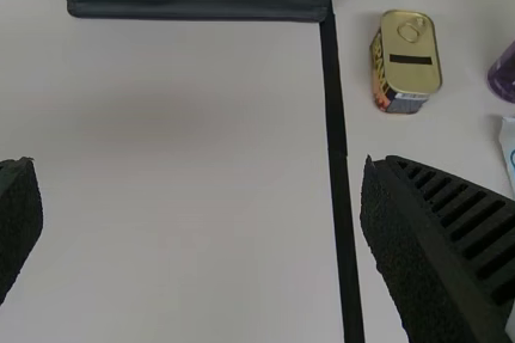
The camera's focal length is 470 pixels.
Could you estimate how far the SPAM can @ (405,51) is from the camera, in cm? 47.0
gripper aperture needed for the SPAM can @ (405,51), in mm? 65
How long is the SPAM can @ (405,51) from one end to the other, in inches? 4.2
